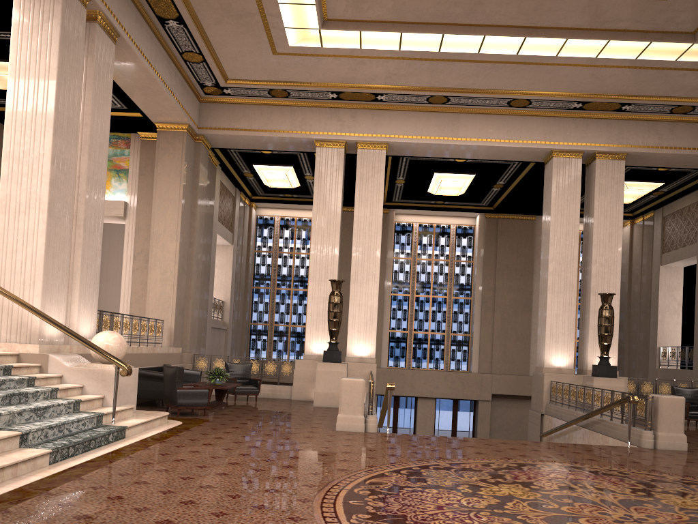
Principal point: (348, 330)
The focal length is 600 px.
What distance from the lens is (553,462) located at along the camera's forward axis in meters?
7.40

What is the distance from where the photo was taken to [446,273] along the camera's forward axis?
2193 cm

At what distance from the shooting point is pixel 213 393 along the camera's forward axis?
14.5 metres

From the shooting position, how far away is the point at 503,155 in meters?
15.1

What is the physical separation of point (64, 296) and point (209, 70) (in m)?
6.88

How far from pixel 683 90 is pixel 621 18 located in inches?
135

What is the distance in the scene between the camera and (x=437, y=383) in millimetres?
20808

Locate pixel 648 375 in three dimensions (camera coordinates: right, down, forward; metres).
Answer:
(9.74, 1.45, 19.53)

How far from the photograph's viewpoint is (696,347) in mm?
16794

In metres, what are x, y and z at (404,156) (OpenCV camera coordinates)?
(1.44, -4.53, 15.62)

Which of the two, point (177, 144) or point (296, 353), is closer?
point (177, 144)

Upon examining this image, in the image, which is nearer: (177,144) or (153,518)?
(153,518)

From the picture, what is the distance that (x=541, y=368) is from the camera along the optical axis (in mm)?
14555

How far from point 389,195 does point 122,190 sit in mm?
8796

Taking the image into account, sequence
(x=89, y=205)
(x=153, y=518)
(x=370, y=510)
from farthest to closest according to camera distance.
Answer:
1. (x=89, y=205)
2. (x=370, y=510)
3. (x=153, y=518)

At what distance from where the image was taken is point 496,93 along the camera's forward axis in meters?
13.7

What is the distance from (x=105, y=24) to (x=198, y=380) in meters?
6.71

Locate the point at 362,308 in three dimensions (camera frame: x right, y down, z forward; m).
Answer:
(0.34, -0.56, 14.59)

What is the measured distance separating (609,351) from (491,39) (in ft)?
24.9

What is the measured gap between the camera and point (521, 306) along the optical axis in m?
21.1

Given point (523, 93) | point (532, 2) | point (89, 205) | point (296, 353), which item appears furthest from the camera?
point (296, 353)

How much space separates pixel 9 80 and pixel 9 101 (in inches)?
11.4

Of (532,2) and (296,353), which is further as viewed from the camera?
(296,353)
